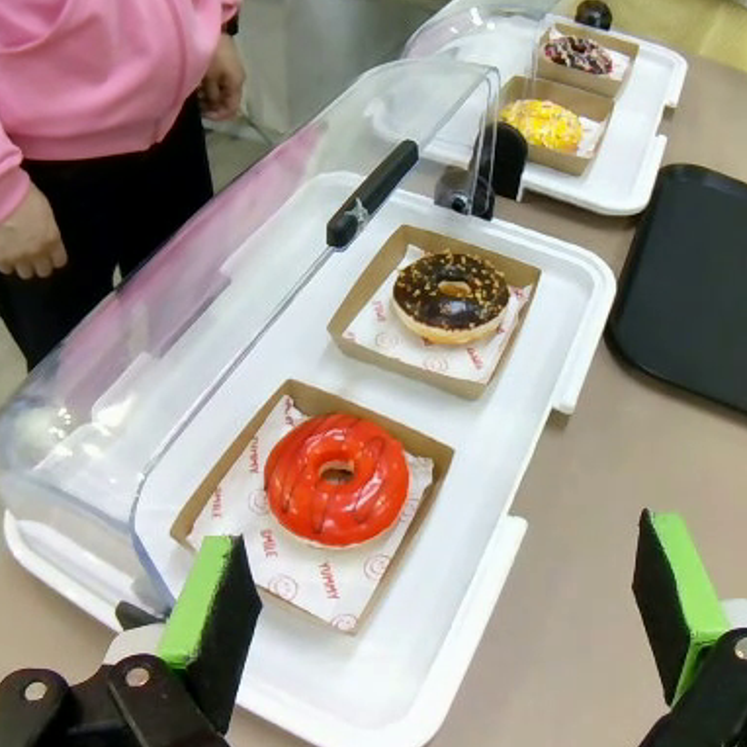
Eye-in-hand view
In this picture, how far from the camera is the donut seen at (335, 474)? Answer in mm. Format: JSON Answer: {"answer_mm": 454}
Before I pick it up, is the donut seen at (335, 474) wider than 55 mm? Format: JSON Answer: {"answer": true}
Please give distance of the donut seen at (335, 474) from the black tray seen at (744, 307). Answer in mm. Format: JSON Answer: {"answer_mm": 422}
